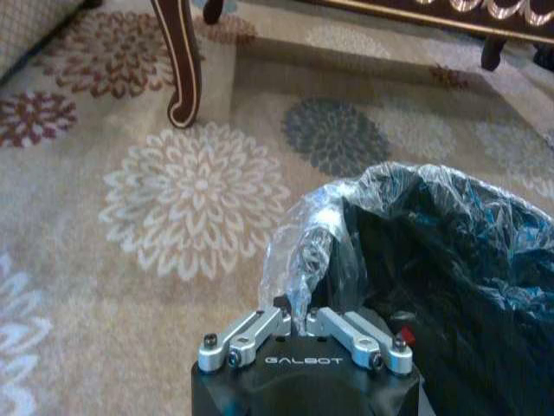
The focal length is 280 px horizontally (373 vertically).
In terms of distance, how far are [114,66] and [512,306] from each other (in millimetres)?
1138

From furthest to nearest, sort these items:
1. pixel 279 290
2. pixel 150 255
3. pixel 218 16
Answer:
pixel 218 16
pixel 150 255
pixel 279 290

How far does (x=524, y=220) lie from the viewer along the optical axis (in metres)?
0.211

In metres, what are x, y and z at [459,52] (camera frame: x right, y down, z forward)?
(1.048, -0.684, 1.628)

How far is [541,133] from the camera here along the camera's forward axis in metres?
1.166

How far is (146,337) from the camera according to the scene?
1.571 ft

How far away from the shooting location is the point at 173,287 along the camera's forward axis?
1.765ft

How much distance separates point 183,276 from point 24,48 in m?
0.778

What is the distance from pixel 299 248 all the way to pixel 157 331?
399 millimetres

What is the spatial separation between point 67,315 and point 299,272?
1.618 feet

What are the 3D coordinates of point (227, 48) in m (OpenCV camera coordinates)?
(-0.223, -0.506, 1.175)

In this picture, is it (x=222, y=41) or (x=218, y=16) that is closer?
(x=222, y=41)

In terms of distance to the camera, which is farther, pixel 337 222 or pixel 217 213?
pixel 217 213

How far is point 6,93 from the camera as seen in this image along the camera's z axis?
0.788 m

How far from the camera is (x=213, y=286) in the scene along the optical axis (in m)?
0.552

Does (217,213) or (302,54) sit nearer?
(217,213)

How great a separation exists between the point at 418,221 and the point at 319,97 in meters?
0.885

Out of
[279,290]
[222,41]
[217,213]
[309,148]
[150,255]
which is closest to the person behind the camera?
[279,290]

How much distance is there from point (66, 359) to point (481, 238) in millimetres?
570

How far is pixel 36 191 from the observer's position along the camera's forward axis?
2.026 ft

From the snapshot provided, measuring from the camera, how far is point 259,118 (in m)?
0.916

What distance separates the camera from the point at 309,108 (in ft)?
3.280

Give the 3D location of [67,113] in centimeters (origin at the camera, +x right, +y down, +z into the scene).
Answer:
(-59.7, -20.1, 78.3)
